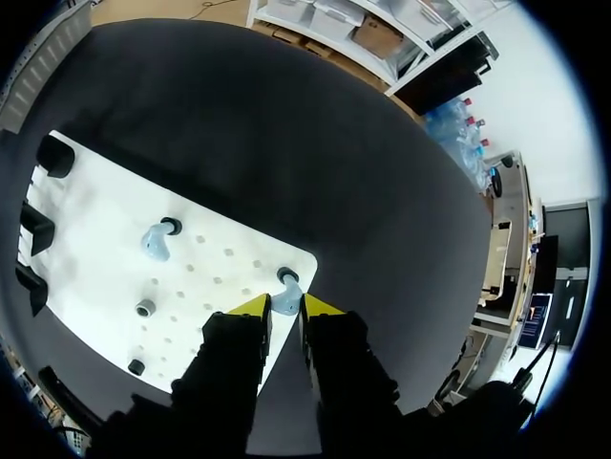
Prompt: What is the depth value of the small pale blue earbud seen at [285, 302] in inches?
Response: 3.8

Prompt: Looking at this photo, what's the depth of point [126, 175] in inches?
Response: 4.0

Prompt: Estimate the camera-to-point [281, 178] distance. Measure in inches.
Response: 5.6

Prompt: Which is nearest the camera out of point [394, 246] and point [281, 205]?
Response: point [281, 205]

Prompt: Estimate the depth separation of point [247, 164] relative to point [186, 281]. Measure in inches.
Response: 0.9

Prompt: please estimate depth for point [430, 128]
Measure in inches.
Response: 46.3

